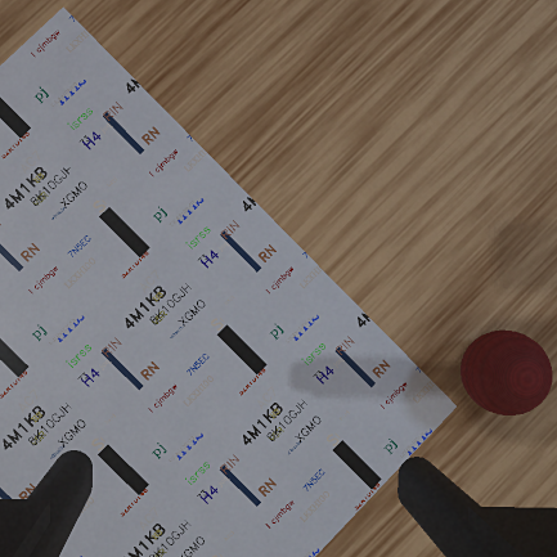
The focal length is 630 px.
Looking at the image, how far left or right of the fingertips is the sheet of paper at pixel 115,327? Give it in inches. Around 2.3 in to the left.
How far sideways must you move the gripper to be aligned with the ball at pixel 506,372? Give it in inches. Probably 5.2 in to the right.
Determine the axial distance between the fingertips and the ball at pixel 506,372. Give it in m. 0.128 m in the pointing direction.
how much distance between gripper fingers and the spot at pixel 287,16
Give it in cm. Approximately 25.7 cm.
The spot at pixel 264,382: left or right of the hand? Should be right.
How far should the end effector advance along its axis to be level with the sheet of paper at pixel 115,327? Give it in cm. 16.1 cm more.
